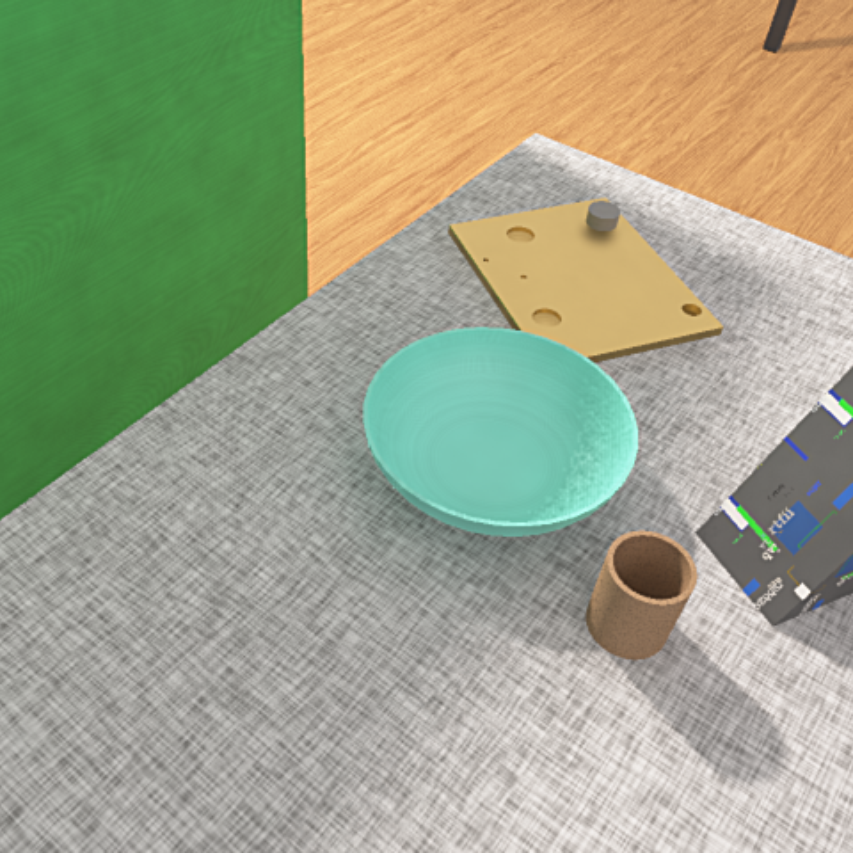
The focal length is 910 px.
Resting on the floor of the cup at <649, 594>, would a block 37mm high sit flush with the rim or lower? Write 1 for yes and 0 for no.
1

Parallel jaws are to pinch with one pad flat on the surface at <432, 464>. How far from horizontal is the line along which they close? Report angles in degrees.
85 deg.

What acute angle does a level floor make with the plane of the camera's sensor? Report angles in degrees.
44 deg.

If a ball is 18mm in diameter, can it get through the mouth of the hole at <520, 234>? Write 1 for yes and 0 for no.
1

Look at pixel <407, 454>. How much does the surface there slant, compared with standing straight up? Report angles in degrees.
60 deg.

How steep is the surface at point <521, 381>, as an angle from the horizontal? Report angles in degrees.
41 deg.

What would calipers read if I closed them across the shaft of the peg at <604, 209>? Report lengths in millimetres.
30mm.

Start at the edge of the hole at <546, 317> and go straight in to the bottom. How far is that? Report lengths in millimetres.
5mm.

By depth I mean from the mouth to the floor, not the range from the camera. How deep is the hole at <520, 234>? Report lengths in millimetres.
5mm.

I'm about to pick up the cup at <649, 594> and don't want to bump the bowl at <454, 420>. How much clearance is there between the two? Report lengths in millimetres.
30mm.

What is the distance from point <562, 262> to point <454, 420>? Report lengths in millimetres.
222mm.

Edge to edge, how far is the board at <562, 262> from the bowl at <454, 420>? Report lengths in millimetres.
31mm.

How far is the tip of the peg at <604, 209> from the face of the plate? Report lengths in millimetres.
14mm.

